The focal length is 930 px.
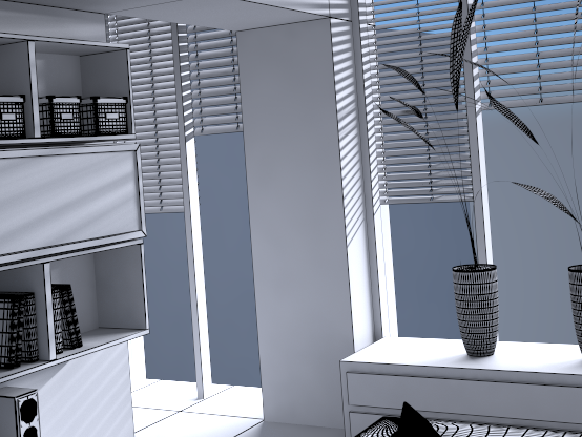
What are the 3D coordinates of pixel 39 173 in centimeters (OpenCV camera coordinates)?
(-94, -17, 347)

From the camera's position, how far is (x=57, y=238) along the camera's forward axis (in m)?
3.54

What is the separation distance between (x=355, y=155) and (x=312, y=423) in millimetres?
1494

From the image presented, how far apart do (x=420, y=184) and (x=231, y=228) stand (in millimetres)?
7619

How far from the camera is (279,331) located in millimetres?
5259

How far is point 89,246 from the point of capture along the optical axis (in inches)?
145

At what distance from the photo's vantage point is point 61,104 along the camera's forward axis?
3590mm

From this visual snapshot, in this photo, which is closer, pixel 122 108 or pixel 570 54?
pixel 122 108

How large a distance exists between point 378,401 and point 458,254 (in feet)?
42.5

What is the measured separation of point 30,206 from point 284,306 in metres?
2.09

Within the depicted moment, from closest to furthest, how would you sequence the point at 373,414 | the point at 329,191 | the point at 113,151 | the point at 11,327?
the point at 11,327 → the point at 113,151 → the point at 373,414 → the point at 329,191

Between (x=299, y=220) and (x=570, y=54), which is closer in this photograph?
(x=570, y=54)

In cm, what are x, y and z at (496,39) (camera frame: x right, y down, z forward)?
(109, -95, 486)

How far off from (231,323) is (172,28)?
7.31 metres

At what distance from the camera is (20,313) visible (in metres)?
3.47

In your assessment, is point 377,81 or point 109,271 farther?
point 377,81

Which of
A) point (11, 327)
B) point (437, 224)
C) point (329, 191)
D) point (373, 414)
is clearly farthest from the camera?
point (437, 224)

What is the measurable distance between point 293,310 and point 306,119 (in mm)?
1065

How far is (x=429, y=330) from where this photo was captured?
54.1 feet

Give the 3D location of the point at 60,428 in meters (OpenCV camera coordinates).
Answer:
(-0.97, 0.87, 3.97)

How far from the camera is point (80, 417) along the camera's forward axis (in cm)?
408

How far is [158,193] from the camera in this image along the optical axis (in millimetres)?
6130

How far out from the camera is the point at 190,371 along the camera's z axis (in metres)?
12.0
